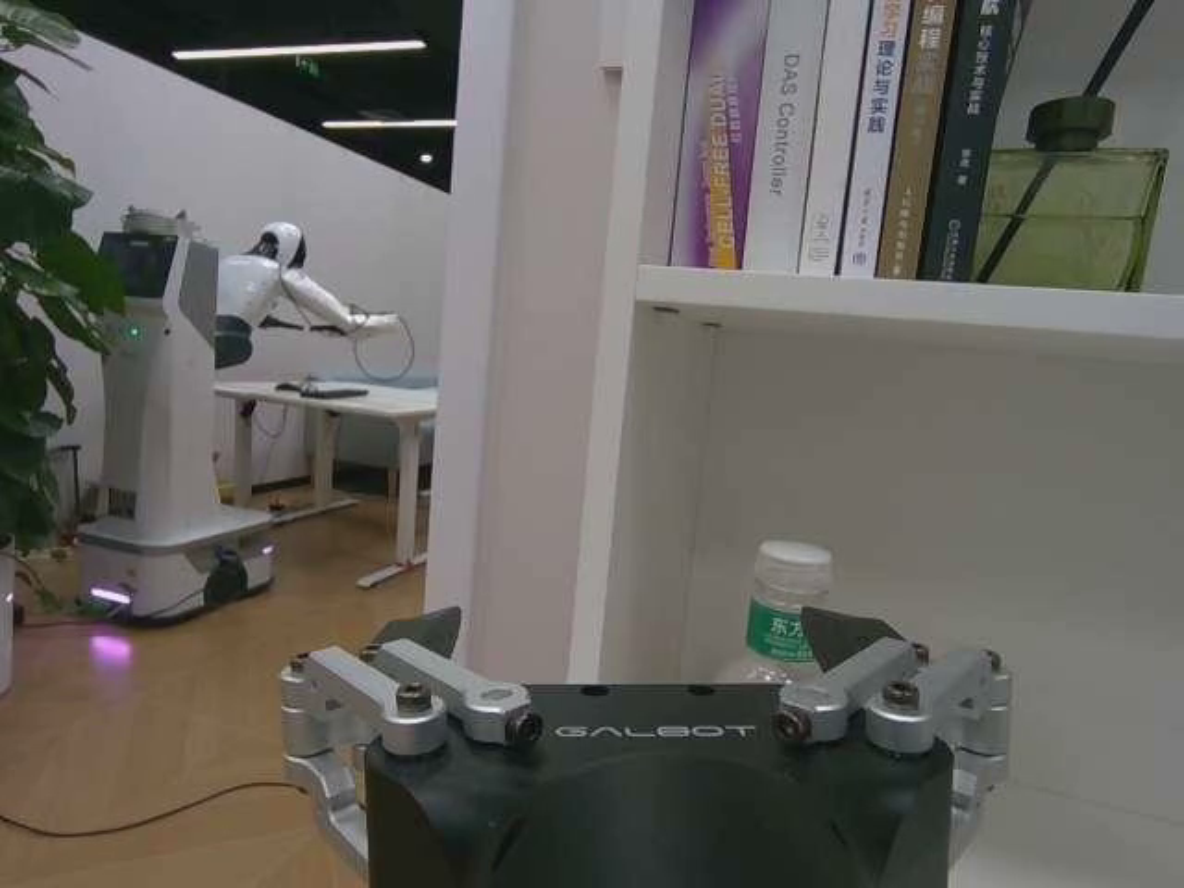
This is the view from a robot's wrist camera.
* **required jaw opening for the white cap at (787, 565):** 0.024 metres
